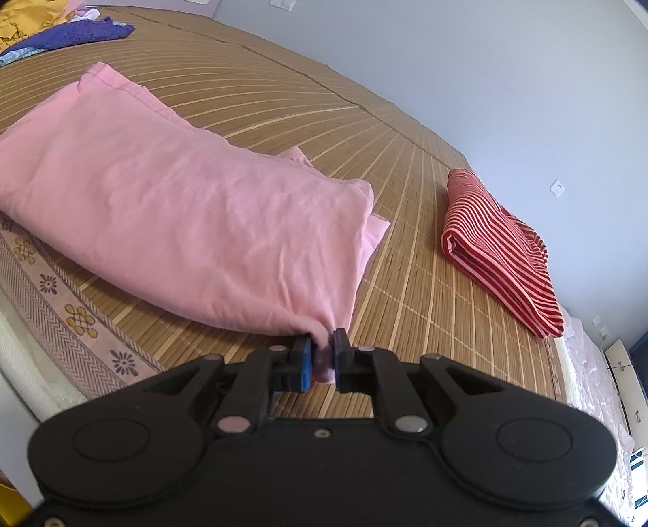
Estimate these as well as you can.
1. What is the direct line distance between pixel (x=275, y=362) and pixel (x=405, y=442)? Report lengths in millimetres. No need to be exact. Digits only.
55
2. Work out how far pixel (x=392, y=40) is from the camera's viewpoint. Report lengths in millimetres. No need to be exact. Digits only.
1321
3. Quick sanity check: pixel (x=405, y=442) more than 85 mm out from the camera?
Nope
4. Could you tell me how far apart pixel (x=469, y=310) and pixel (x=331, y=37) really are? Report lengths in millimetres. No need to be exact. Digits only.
1796
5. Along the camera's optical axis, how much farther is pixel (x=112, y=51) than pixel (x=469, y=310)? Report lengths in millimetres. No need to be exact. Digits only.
72
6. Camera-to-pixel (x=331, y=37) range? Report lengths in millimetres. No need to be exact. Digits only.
1396
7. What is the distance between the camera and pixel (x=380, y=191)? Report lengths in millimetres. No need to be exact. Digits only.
343
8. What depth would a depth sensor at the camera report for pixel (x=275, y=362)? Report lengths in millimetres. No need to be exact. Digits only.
96
